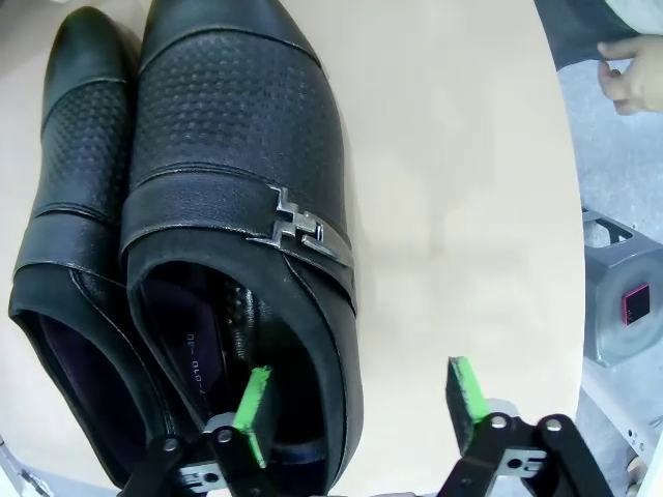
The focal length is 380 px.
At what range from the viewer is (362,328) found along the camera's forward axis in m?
0.184

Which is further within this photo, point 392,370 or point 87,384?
point 392,370

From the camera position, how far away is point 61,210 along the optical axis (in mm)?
134

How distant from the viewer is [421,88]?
0.152 m

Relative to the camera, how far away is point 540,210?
6.00 inches

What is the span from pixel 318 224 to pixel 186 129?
6.2cm

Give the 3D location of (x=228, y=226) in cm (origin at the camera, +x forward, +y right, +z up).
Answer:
(12.0, -3.0, 1.1)

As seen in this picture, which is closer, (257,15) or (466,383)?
(466,383)

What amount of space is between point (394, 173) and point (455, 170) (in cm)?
2.8

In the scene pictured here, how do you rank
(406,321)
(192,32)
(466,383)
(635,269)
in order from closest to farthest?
(466,383)
(192,32)
(406,321)
(635,269)

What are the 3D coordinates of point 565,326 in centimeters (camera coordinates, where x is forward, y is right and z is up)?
(16.0, 12.2, -3.3)

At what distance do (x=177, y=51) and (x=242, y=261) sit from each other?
0.103 meters

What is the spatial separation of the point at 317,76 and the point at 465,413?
0.466 feet

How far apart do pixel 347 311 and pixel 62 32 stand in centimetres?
23.0

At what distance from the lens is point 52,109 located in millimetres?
153

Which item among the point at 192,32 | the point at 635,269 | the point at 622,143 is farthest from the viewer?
the point at 622,143

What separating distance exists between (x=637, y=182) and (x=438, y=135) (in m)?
1.163

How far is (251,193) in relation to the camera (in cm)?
12.6

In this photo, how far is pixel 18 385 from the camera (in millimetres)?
281

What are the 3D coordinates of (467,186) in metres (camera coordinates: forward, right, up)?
(0.158, 0.065, 0.033)

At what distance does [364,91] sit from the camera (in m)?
0.158

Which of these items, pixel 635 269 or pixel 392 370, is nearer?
pixel 392 370

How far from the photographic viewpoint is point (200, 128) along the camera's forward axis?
13.2 centimetres
